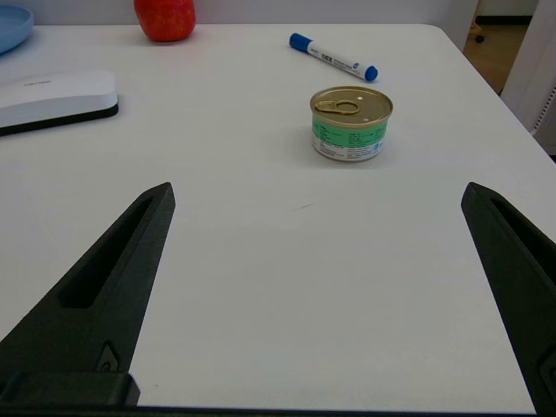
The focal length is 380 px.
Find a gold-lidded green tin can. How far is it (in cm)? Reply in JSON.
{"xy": [351, 122], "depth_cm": 32.8}
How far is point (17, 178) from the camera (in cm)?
34.6
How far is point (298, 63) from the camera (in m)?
0.514
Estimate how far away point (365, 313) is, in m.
0.240
